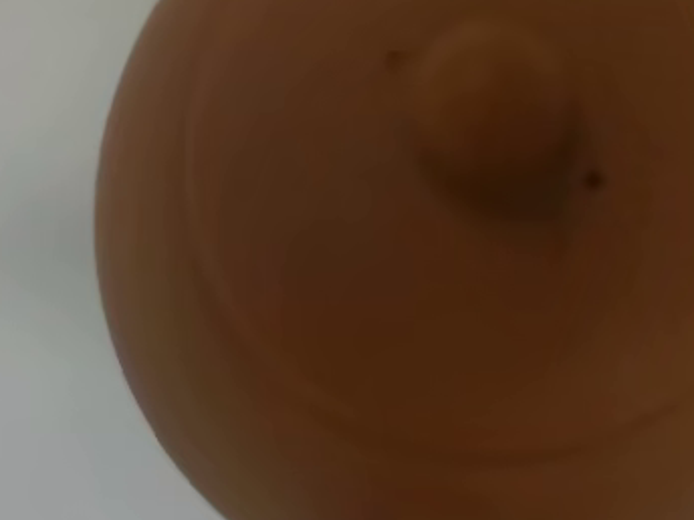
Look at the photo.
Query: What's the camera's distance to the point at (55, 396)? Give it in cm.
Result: Its depth is about 28.1 cm.
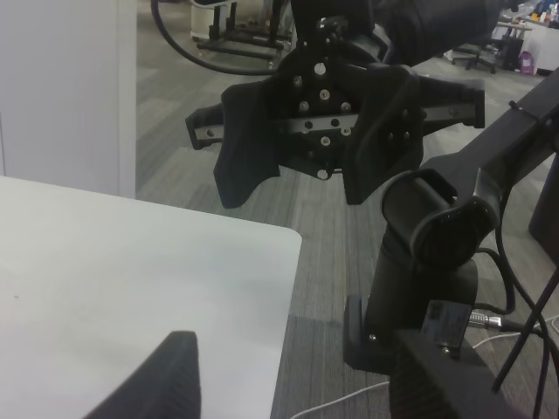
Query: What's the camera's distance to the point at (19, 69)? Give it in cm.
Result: Its depth is about 108.2 cm.
